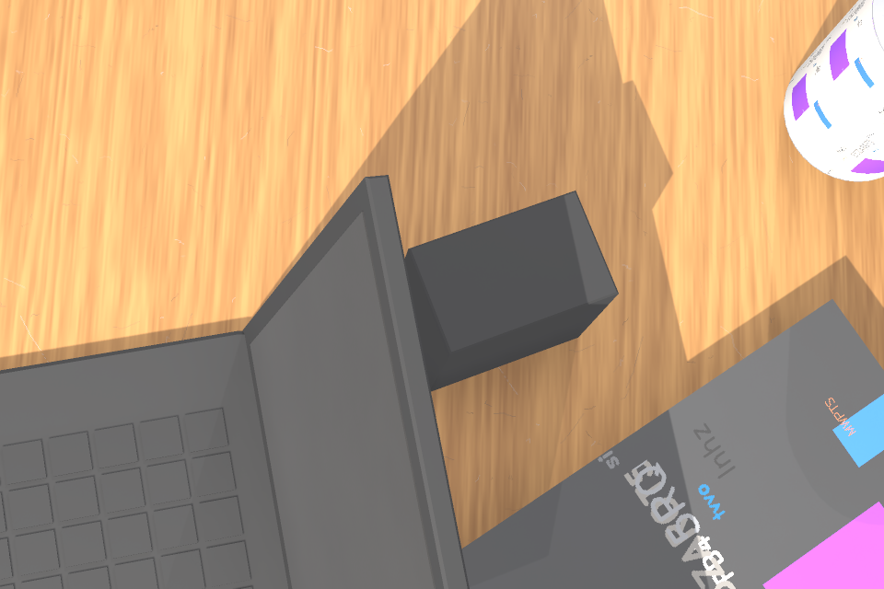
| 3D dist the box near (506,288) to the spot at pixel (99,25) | 23.8 cm |
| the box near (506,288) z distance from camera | 64.1 cm |
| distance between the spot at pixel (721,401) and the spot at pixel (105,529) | 26.5 cm |
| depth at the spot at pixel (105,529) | 67.4 cm |
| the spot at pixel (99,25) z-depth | 73.8 cm |
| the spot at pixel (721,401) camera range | 69.5 cm |
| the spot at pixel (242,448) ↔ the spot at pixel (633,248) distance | 20.0 cm |
